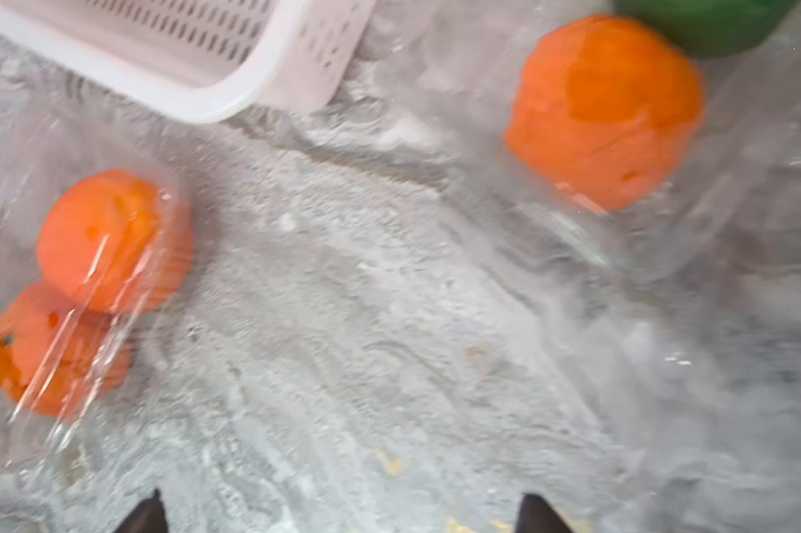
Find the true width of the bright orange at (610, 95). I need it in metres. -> 0.063m
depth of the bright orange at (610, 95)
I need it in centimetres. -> 18.6cm
